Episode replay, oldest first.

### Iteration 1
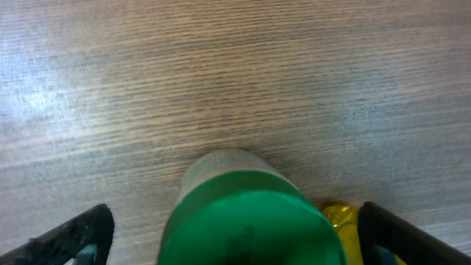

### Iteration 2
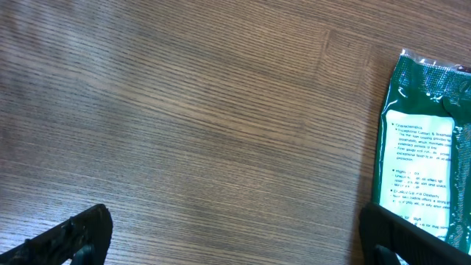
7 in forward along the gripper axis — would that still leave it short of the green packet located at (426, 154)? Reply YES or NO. NO
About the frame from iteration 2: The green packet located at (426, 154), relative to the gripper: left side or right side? Right, no doubt.
